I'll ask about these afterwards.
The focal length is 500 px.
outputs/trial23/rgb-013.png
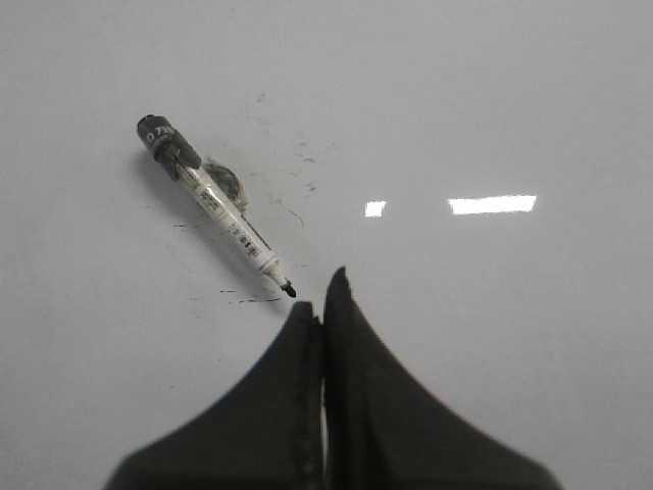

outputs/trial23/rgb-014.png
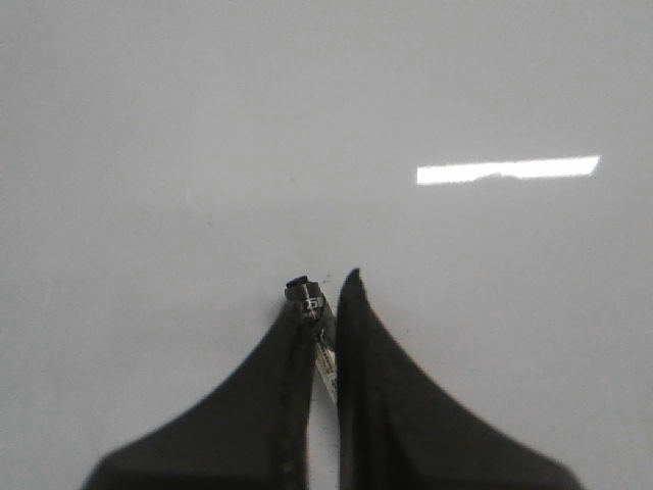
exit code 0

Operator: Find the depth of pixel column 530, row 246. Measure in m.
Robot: 0.278
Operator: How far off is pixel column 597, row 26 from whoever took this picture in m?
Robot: 0.263
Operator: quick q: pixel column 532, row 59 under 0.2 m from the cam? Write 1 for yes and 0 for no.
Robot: 0
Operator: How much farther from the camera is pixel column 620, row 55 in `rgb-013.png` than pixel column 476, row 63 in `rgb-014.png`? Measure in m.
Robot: 0.052
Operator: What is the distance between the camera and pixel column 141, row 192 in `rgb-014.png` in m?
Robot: 0.296
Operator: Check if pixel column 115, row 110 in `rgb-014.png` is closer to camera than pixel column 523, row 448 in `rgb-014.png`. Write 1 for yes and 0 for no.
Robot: 0
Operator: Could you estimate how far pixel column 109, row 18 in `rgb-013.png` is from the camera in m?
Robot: 0.324
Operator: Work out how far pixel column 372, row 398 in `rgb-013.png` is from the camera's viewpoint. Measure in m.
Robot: 0.077
